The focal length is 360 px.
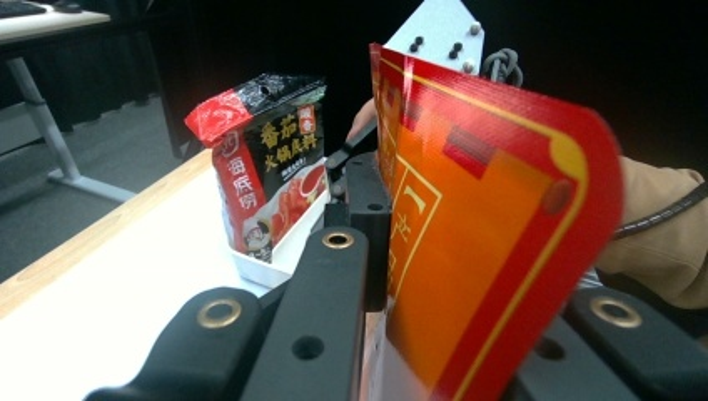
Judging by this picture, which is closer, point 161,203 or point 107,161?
point 161,203

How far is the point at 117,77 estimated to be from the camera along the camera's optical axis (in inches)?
89.98

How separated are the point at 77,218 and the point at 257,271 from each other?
5.112 ft

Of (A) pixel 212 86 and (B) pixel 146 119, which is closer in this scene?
(A) pixel 212 86

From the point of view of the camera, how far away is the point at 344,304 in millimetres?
60

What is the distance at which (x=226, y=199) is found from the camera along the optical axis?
35.4 centimetres

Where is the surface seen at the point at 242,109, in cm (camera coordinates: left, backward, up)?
(9.9, -32.2, 8.1)

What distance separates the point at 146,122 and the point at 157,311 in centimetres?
228.5

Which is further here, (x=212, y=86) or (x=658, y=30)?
(x=212, y=86)

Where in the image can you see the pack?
[493,226]

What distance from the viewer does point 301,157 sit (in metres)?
0.413

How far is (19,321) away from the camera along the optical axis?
365mm

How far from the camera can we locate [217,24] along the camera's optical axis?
1.367 m

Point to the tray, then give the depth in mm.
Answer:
(273, 268), 366 mm

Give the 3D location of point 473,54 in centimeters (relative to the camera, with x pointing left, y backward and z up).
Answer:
(-6.8, -20.5, 8.3)

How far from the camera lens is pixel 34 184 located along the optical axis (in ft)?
5.561

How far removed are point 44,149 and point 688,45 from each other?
269.0cm

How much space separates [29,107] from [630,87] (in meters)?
2.053

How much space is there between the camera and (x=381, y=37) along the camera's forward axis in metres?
1.078
